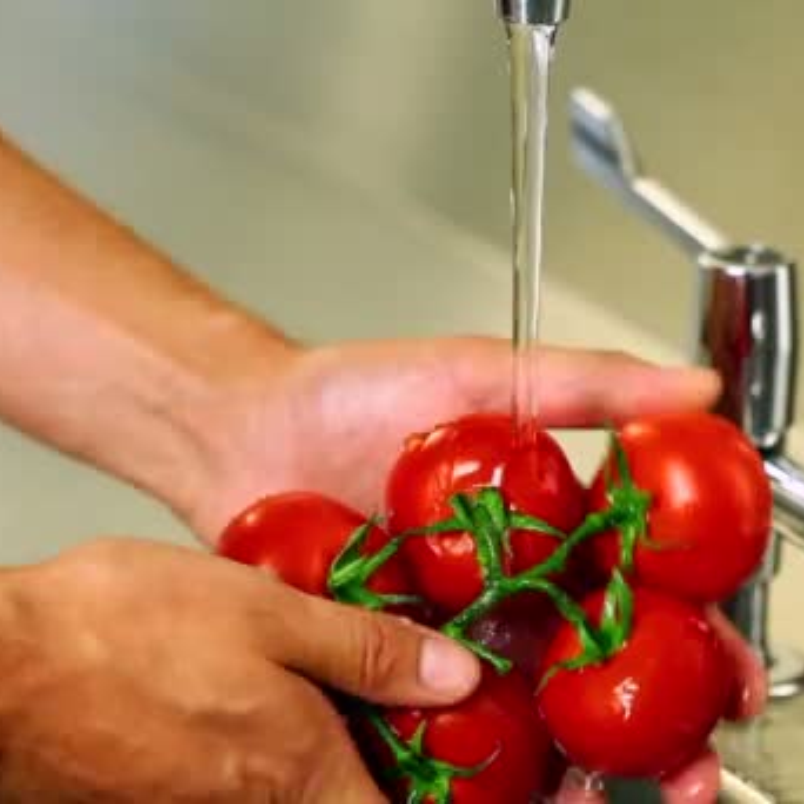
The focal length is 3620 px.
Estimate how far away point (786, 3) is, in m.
1.41
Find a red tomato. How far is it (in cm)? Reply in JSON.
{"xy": [476, 471], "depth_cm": 114.0}
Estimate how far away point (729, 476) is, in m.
1.16
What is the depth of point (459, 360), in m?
1.29
